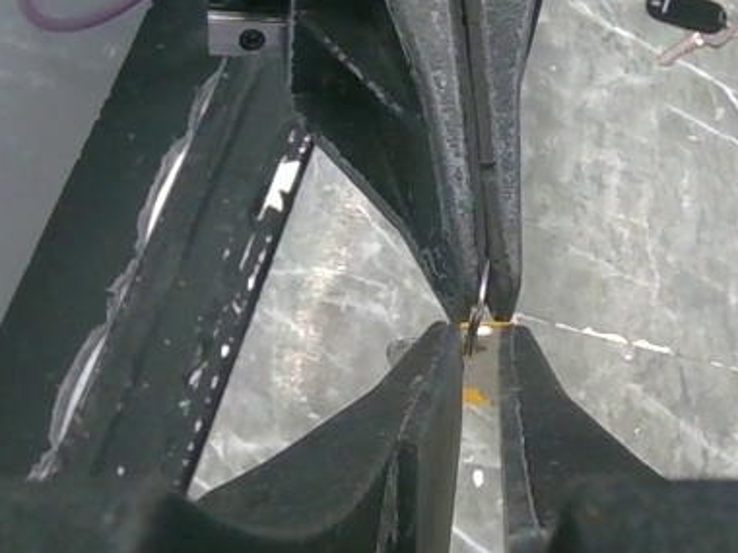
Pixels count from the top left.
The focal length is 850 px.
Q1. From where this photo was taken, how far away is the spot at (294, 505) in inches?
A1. 3.0

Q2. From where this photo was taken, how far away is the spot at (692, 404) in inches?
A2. 16.0

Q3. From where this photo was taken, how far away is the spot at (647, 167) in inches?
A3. 17.7

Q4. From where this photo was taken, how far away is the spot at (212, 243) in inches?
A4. 18.4

